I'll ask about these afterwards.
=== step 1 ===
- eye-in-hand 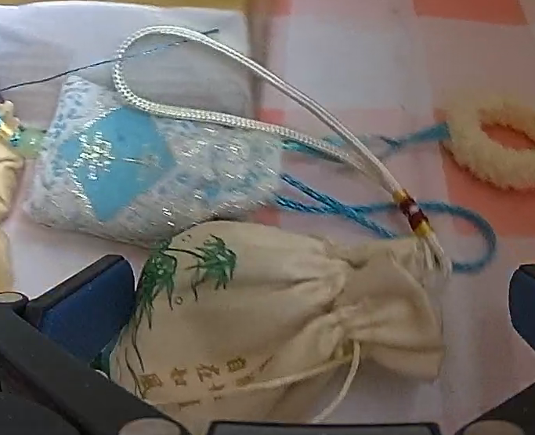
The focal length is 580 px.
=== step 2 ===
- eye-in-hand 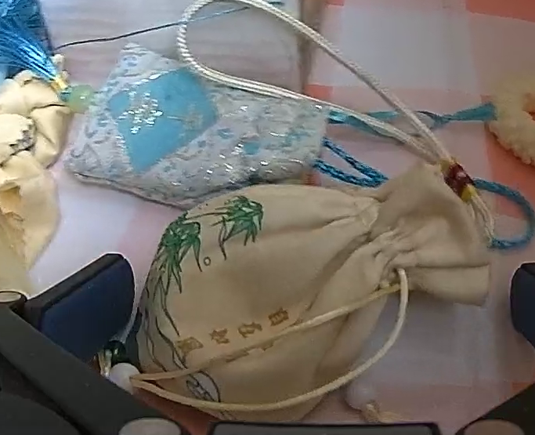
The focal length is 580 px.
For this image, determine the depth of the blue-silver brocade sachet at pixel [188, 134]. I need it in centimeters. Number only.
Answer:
17.0
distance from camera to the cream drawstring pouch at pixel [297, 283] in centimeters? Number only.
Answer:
11.8
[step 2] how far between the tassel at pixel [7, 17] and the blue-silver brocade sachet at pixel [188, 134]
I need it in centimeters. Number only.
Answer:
9.7
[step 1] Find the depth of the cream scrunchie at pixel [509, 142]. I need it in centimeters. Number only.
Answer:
19.5
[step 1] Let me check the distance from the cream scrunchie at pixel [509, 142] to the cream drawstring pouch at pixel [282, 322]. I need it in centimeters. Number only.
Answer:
12.2
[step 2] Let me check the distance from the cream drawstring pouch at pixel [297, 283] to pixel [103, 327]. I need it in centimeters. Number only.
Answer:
4.0
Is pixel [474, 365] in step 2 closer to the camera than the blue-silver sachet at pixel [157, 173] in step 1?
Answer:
yes
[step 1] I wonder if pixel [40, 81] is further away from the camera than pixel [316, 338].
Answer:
yes
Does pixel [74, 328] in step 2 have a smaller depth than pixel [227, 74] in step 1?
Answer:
yes
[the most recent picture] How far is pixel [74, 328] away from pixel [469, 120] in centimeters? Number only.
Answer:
15.0
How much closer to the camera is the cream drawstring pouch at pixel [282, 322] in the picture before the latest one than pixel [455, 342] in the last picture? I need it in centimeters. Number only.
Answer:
2.5
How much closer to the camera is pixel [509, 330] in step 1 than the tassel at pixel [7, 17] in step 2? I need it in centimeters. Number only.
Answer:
4.0
